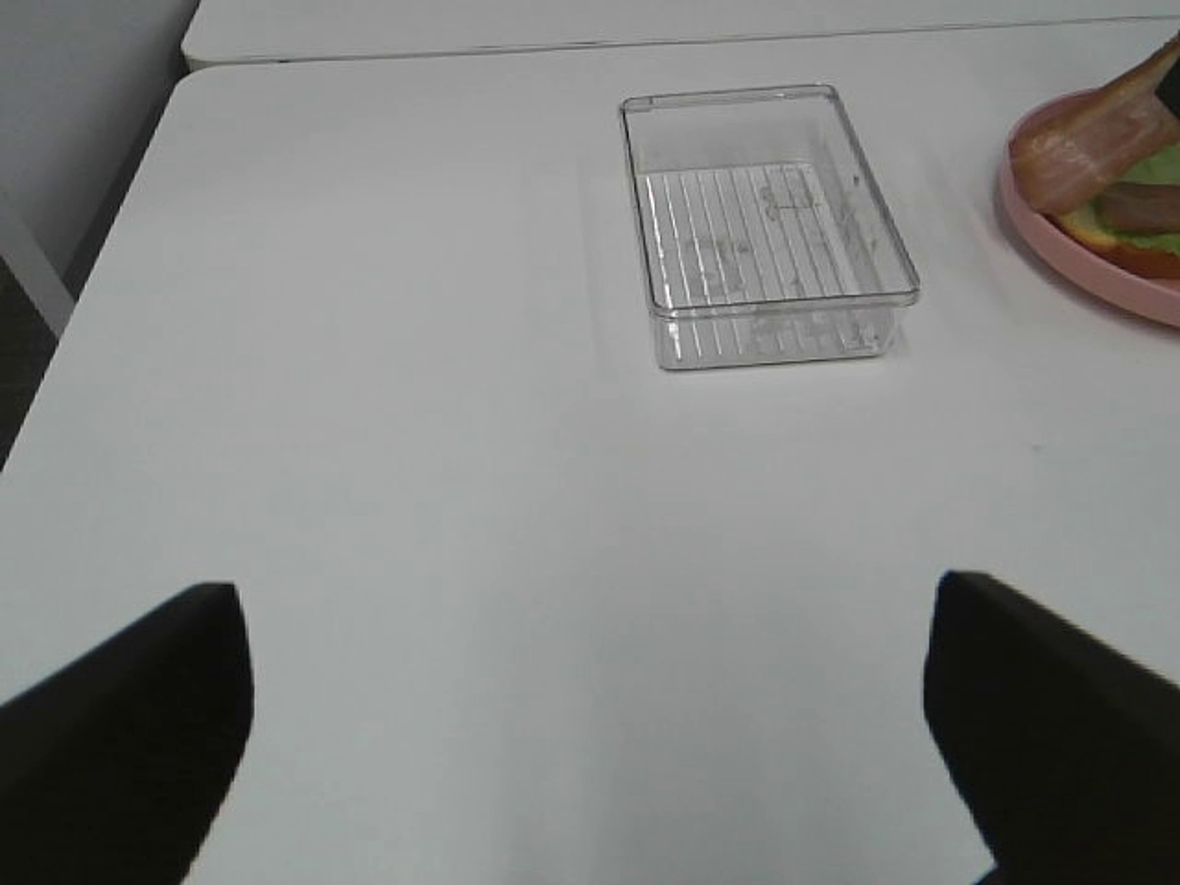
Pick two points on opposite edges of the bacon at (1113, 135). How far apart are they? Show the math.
Physical span ≈ 4.8 cm
Endpoints: (1088, 94), (1131, 165)
Span in the image = √((1131 − 1088)² + (165 − 94)²) = 83 px
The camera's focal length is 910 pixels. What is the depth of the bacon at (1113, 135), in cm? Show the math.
Depth = focal length × physical span / span in the image = 910 × 4.8 / 83 = 52.6 cm
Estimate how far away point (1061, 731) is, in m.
0.092
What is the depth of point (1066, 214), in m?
0.516
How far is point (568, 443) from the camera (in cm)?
45.1
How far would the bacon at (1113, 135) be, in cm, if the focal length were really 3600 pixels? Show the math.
Depth = focal length × physical span / span in the image = 3600 × 4.8 / 83 = 208.2 cm
